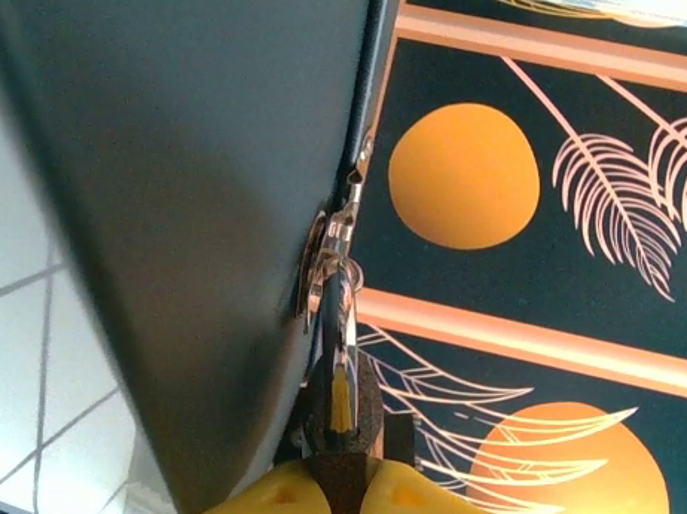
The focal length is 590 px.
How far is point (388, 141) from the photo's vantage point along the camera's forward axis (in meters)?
0.716

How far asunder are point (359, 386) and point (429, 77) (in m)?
0.674

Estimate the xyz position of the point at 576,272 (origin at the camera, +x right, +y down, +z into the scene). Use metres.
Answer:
(0.269, 0.018, 0.687)

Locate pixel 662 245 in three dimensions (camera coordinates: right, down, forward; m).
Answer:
(0.368, -0.013, 0.685)

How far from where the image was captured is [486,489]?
0.664 metres

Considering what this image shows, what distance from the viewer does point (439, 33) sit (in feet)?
2.385

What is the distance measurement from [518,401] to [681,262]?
0.811 ft

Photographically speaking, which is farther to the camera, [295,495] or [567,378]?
[567,378]

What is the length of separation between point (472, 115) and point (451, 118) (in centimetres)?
2.5

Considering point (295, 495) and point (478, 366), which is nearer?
point (295, 495)

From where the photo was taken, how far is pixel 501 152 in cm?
70.7

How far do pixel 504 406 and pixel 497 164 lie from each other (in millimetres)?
284

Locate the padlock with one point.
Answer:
(314, 265)

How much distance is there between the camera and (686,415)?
66.1 cm

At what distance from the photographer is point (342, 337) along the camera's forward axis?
10.1cm

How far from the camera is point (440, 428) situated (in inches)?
26.55

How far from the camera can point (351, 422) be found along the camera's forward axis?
9.3 centimetres
